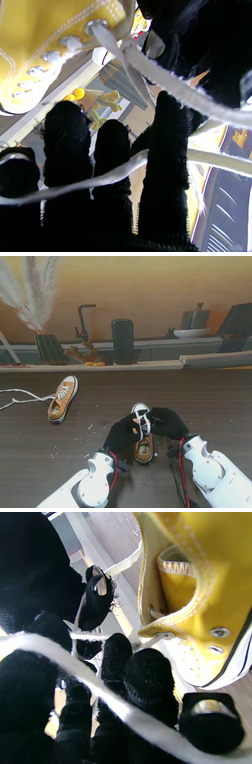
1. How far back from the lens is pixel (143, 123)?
56.7 cm
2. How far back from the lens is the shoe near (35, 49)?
9.6 cm
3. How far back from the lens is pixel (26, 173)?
7.3 cm
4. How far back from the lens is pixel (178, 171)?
9.1 cm
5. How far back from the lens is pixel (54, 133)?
8.2 cm
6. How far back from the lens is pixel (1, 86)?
11.4 cm
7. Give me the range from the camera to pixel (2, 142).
36.9 cm
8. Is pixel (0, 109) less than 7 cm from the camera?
no
